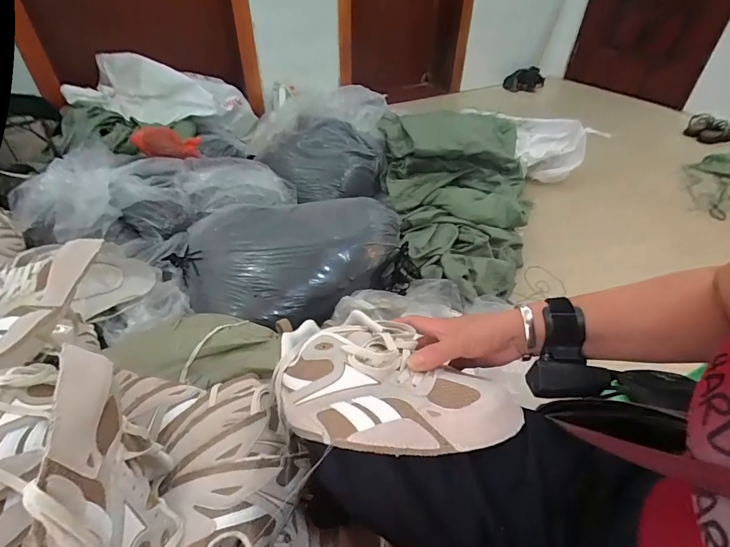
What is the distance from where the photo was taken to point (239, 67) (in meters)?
1.744

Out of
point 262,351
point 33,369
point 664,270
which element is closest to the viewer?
point 33,369

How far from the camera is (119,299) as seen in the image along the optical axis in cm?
88.6

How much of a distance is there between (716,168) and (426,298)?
1.698 metres

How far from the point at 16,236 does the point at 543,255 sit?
1.660m

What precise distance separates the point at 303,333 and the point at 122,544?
0.789 feet

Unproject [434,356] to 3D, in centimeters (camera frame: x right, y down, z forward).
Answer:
(6.9, 8.3, 38.3)

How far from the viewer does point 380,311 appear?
2.991 feet

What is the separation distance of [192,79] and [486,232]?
1300 millimetres

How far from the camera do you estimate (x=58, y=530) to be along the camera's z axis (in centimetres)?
26.0

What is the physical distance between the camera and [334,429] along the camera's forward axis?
36.3 centimetres

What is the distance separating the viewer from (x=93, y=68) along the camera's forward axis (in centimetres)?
148.9

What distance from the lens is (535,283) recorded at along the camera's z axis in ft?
3.777

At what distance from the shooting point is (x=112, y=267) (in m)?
0.873

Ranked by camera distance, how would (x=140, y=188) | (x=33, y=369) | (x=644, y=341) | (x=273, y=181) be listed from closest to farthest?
(x=644, y=341) → (x=33, y=369) → (x=140, y=188) → (x=273, y=181)

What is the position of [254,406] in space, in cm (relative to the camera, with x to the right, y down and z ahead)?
(-13.4, 16.1, 46.7)

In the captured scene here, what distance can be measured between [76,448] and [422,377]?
0.920 ft

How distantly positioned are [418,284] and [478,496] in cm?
71.5

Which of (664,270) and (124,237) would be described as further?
(664,270)

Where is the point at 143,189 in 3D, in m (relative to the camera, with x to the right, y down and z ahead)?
(-0.601, -0.228, 1.046)

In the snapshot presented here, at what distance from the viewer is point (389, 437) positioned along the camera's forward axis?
351 millimetres

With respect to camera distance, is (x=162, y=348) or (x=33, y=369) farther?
(x=162, y=348)

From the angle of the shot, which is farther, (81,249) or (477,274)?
(477,274)
